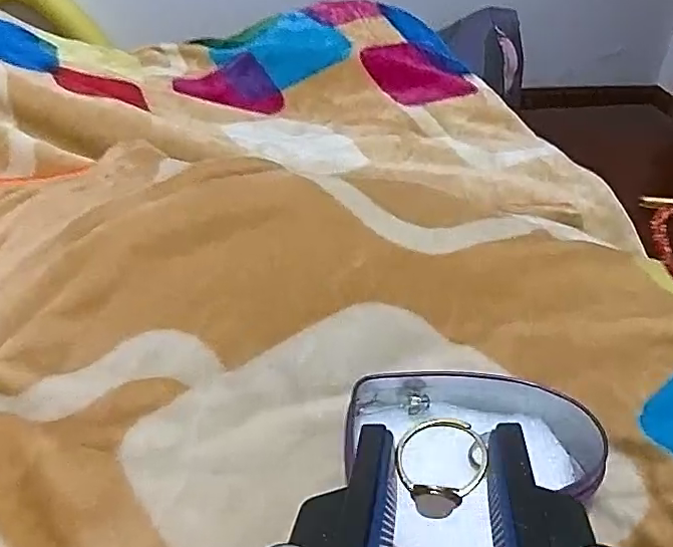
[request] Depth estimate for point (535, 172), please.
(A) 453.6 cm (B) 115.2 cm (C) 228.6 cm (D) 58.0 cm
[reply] D
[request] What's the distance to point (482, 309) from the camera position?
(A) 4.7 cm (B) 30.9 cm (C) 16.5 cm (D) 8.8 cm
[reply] B
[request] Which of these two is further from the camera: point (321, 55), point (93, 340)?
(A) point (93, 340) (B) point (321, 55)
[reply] B
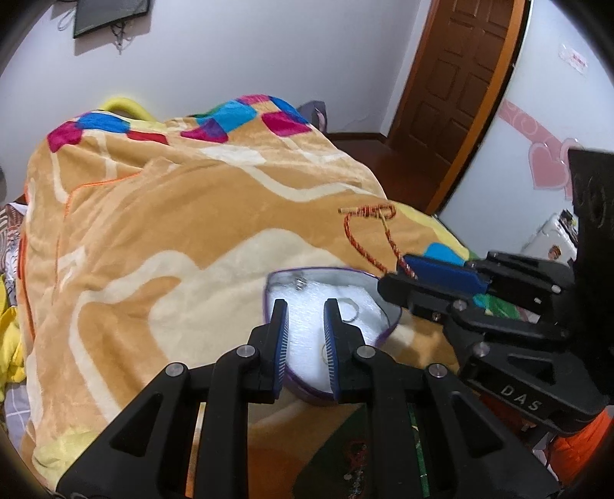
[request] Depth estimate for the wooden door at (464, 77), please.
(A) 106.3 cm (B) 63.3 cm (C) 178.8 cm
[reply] A
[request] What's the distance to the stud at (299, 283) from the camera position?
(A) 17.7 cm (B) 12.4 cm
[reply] A
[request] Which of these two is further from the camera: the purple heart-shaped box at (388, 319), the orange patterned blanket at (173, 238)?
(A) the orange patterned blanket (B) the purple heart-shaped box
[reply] A
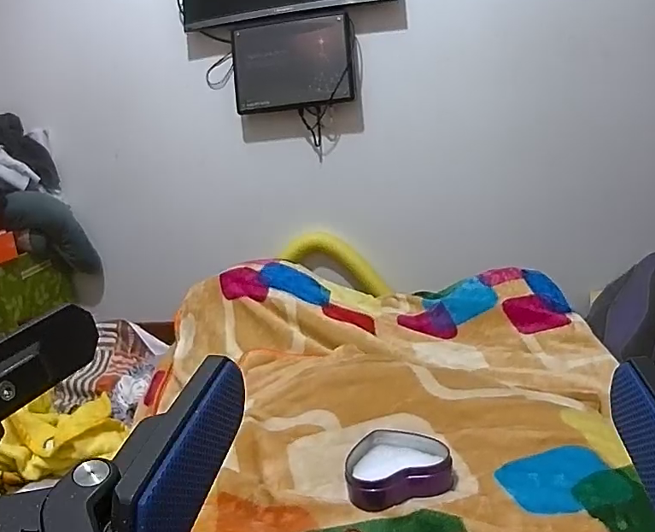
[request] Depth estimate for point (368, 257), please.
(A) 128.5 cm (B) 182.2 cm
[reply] B
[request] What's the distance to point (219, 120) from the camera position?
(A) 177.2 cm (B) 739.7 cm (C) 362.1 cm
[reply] A
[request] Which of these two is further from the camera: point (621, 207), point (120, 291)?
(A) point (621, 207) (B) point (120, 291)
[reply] B
